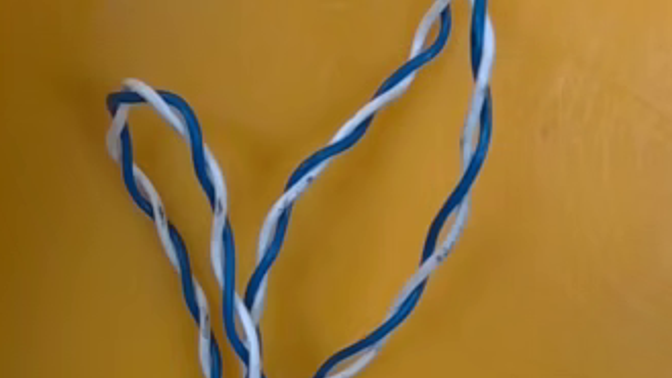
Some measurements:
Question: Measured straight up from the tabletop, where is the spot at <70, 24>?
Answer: 0.0 centimetres

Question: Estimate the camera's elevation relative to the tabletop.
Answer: 9.1 centimetres

